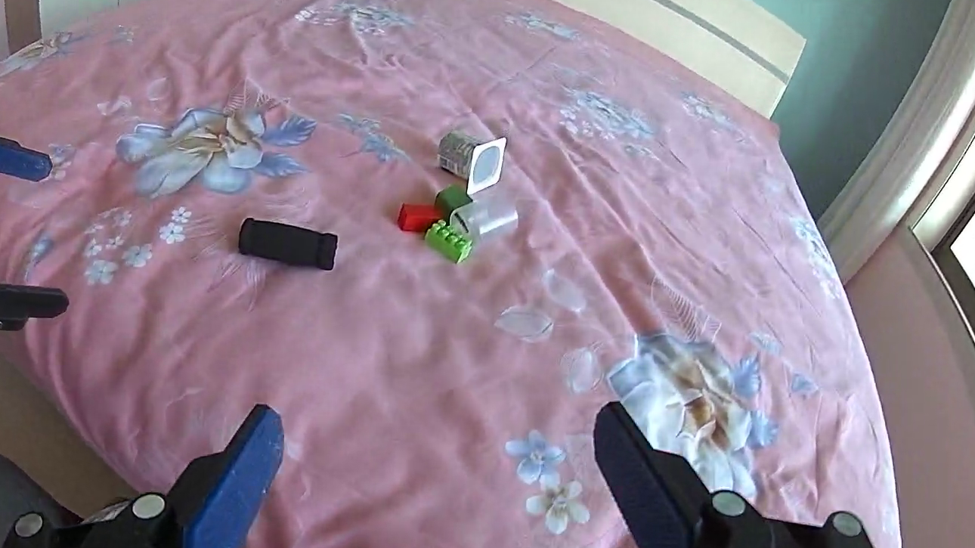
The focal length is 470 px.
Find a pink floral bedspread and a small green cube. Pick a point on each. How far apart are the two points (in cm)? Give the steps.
Pink floral bedspread: pixel (439, 521), depth ≈ 27.9 cm
Small green cube: pixel (443, 238), depth ≈ 45.8 cm
Offset across the image ≈ 20.4 cm
Depth offset = 45.8 - 27.9 = 17.9 cm
Distance = √(offset across the image² + depth offset²) = √(20.4² + 17.9²) = 27.1 cm
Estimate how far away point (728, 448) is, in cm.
38.2
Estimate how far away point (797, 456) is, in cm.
39.3
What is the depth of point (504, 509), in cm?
29.1
